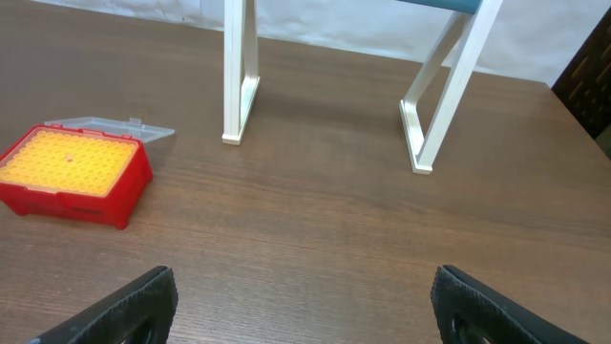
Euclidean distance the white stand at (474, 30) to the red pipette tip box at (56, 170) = 0.475 m
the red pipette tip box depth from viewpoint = 0.320 m
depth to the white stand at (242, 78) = 0.539 m
